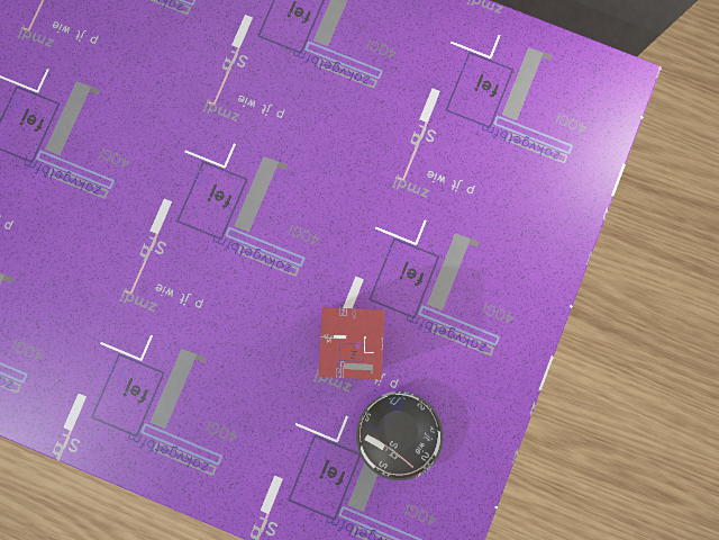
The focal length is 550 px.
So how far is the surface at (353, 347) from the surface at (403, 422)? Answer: approximately 5 inches
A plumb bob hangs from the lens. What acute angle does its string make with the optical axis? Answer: approximately 5 degrees
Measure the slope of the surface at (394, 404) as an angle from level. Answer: approximately 39 degrees
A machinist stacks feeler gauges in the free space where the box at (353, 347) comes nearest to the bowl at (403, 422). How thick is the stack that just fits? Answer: approximately 1 inch
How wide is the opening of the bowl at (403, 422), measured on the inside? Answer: approximately 3 inches
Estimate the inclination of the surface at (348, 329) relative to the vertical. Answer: approximately 90 degrees
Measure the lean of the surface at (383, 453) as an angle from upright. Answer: approximately 53 degrees
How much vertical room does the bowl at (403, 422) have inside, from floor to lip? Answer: approximately 1 inch
